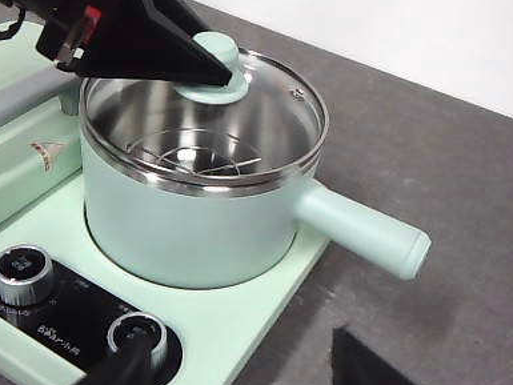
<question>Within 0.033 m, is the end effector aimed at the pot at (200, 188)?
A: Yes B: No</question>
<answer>B</answer>
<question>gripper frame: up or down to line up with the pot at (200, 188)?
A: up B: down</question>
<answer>B</answer>
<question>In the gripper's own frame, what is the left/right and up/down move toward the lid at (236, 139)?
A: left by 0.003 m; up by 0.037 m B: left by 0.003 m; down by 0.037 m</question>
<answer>B</answer>
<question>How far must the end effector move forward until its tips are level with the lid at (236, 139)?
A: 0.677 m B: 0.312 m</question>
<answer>B</answer>
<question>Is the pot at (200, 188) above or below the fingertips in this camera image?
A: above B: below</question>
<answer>A</answer>
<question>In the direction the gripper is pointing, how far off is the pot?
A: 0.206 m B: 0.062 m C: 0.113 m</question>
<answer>A</answer>
